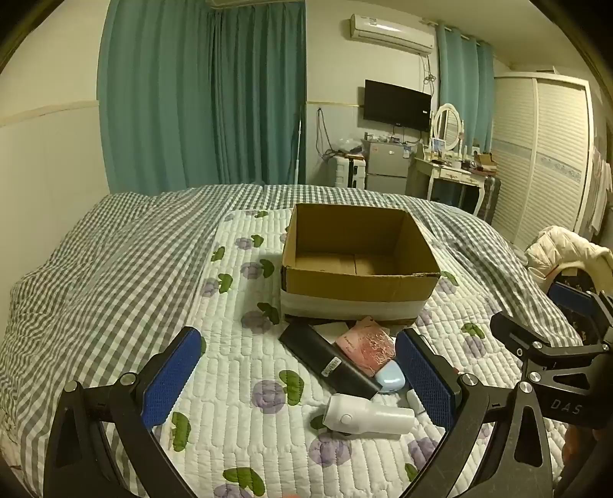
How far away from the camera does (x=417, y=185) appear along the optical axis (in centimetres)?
210.7

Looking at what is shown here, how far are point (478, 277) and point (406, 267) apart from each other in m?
0.194

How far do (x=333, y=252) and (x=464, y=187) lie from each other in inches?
101.64

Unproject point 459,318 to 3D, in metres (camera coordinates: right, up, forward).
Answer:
(0.282, -0.098, 0.334)

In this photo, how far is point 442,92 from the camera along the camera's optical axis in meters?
1.686

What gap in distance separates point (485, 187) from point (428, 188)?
805mm

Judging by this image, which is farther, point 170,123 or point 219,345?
point 170,123

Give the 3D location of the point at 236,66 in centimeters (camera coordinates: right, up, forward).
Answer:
(-62.6, 199.0, 171.9)

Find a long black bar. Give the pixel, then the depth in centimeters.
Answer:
[326,360], 27.5 centimeters

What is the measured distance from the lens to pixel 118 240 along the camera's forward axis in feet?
1.427

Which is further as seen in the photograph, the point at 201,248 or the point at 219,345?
the point at 201,248

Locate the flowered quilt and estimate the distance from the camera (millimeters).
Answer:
(245, 383), 262 millimeters

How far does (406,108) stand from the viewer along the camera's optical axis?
183.3 centimetres

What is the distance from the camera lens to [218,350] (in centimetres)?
29.2

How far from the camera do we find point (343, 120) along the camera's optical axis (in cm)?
200.9

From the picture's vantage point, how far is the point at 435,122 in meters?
1.851

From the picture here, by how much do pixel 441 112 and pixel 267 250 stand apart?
8.428 ft

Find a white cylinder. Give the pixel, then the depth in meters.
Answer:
(368, 416), 0.198 meters

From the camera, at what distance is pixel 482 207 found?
6.483ft

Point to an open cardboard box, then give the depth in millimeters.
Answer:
[356,284], 288 millimeters

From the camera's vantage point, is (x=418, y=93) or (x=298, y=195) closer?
(x=298, y=195)
